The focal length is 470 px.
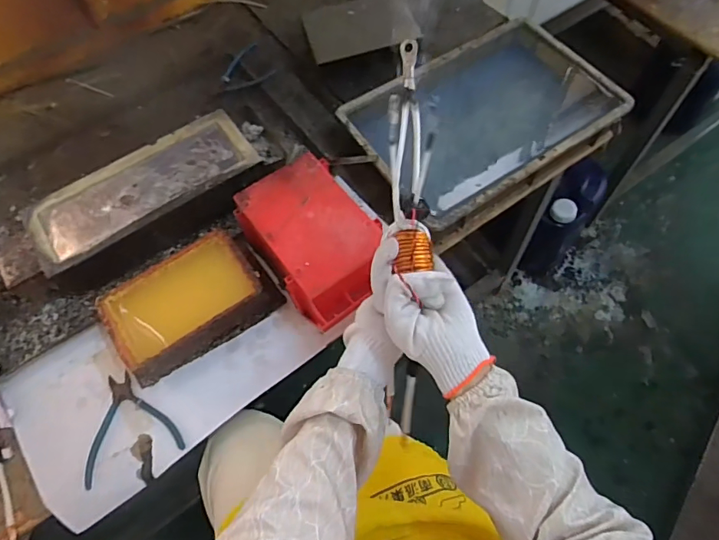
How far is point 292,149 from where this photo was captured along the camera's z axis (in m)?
0.862

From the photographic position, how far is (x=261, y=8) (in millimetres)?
1118

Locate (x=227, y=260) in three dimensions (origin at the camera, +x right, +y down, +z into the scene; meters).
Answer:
(-0.194, -0.014, 0.706)

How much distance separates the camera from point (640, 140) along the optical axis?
131.9 centimetres

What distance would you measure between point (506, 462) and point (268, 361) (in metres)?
0.397

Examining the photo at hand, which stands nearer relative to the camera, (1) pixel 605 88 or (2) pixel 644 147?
(1) pixel 605 88

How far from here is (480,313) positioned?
1597 mm

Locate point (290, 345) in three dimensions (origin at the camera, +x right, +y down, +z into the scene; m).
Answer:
(-0.101, 0.111, 0.700)

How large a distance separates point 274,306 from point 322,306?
14.0 centimetres

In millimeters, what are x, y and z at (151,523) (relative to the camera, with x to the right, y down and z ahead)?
(-558, 684, 1295)

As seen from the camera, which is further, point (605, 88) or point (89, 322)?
point (605, 88)

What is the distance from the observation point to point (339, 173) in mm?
844

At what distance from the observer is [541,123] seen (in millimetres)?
820

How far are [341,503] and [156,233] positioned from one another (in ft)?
1.663

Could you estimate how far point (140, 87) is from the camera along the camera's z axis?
39.31 inches

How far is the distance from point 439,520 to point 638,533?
9.75 inches

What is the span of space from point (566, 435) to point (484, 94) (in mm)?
1029

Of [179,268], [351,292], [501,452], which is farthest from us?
[179,268]

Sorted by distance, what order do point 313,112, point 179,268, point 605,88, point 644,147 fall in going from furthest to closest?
point 644,147
point 313,112
point 605,88
point 179,268

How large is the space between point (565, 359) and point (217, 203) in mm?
1233

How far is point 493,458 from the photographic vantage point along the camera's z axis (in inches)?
15.59

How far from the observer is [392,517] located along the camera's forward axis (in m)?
0.572
